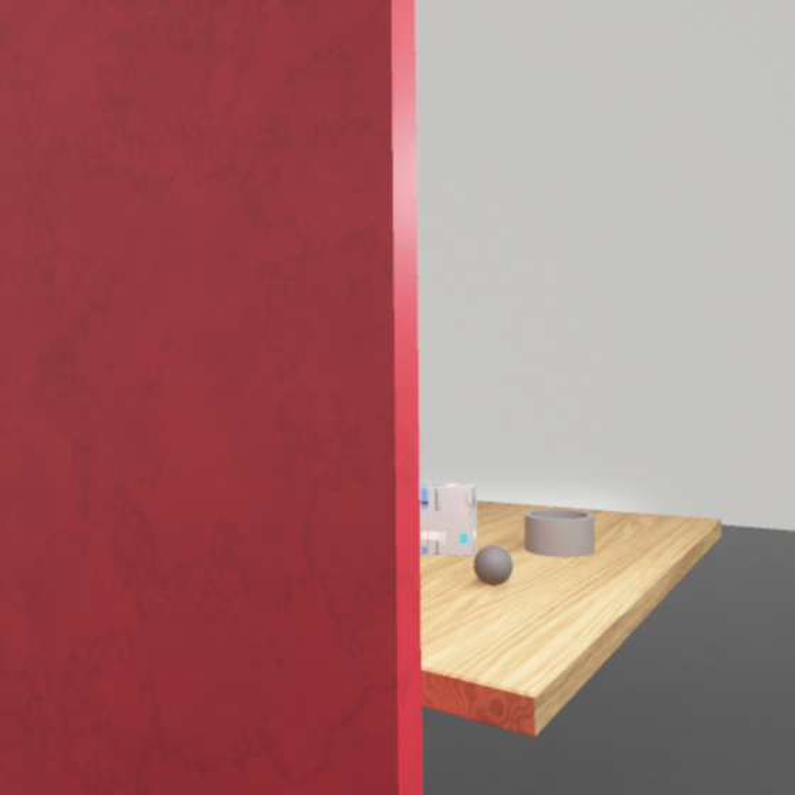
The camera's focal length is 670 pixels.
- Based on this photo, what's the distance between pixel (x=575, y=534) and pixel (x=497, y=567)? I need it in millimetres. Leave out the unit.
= 195
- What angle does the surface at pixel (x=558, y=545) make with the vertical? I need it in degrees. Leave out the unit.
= 0
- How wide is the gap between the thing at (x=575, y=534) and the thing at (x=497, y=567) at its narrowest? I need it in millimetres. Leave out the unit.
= 141
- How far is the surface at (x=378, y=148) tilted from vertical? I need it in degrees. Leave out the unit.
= 0
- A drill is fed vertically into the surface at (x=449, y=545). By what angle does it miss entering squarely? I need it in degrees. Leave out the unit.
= 90
